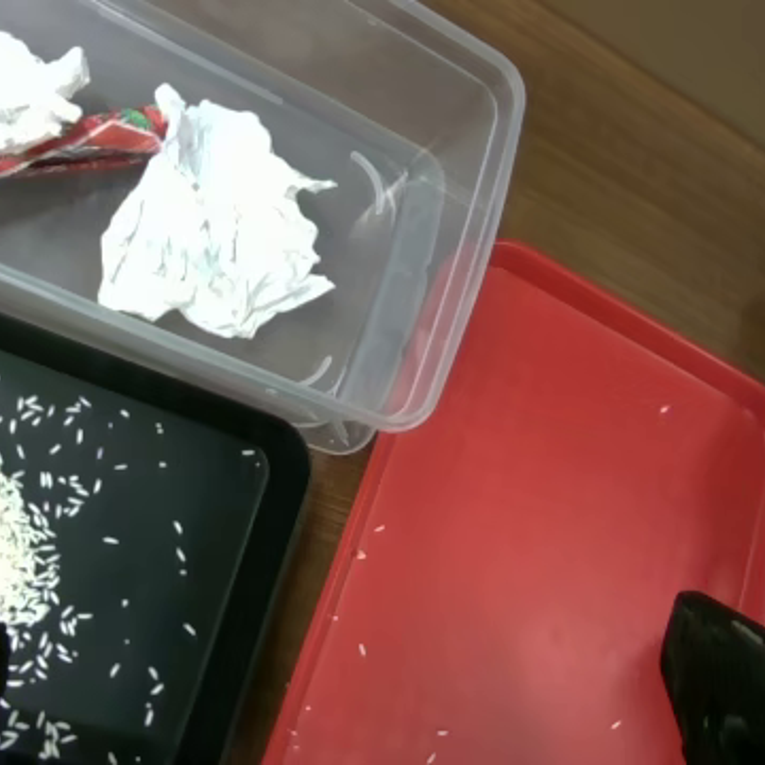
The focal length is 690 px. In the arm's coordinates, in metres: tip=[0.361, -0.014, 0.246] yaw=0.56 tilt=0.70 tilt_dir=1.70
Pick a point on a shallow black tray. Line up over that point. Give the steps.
Shallow black tray: pixel (213, 457)
Going straight down, the gripper lands at: (155, 536)
Error right in the picture ≈ 0.027 m
Error up in the picture ≈ 0.039 m
Picture right, in the arm's axes = (cos(yaw), sin(yaw)) = (cos(0.56), sin(0.56)) = (0.847, 0.531)
Picture up, in the arm's axes = (-sin(yaw), cos(yaw)) = (-0.531, 0.847)
Move = error right · picture right + error up · picture up = 0.027 · (0.847, 0.531) + 0.039 · (-0.531, 0.847) = (0.002, 0.047) m
Target = tip + move = (0.361, -0.014) + (0.002, 0.047) = (0.363, 0.033) m
Distance to move = √(0.002² + 0.047²) = 0.047 m
Lined up already (within 0.02 m)? 0.047 ≥ 0.02, so no
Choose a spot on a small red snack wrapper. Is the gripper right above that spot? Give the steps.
Small red snack wrapper: pixel (113, 139)
Going straight down, the gripper lands at: (155, 536)
Error right in the picture ≈ -0.031 m
Error up in the picture ≈ 0.186 m
Picture right, in the arm's axes = (cos(yaw), sin(yaw)) = (cos(0.56), sin(0.56)) = (0.847, 0.531)
Picture up, in the arm's axes = (-sin(yaw), cos(yaw)) = (-0.531, 0.847)
Move = error right · picture right + error up · picture up = -0.031 · (0.847, 0.531) + 0.186 · (-0.531, 0.847) = (-0.125, 0.141) m
Target = tip + move = (0.361, -0.014) + (-0.125, 0.141) = (0.236, 0.127) m
Distance to move = √((-0.125)² + 0.141²) = 0.188 m
Lined up (within 0.02 m)? 0.188 ≥ 0.02, so no
